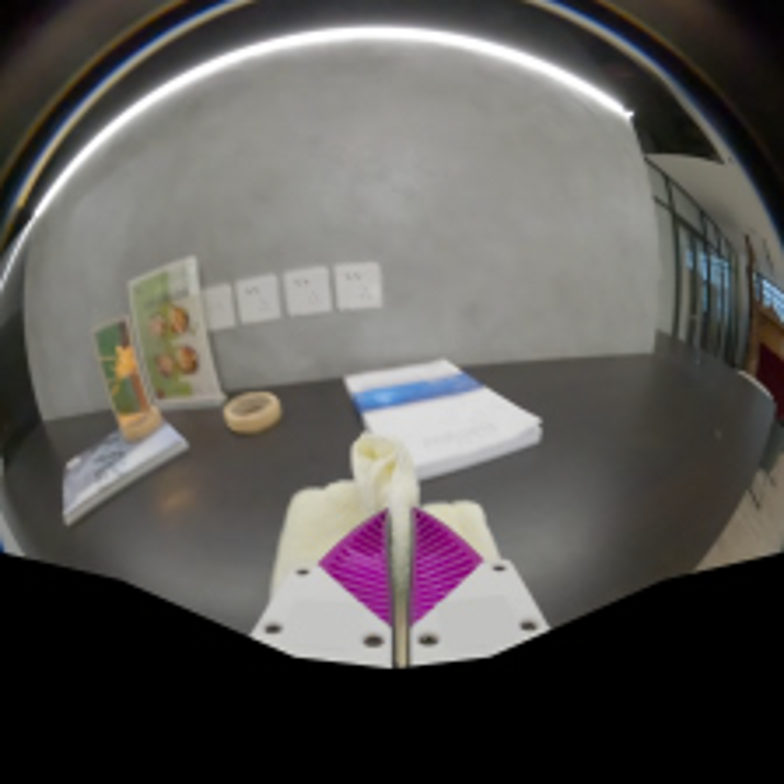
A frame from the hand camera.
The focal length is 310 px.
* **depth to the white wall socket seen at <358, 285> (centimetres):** 57.4
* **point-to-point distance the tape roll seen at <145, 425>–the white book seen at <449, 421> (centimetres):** 54.1
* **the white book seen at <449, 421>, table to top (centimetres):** 2.5
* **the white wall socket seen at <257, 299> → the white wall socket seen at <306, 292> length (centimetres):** 10.3
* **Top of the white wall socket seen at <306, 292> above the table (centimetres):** 22.9
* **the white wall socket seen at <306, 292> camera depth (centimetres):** 56.4
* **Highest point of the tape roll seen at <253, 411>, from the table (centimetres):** 2.9
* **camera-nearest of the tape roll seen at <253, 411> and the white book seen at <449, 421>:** white book
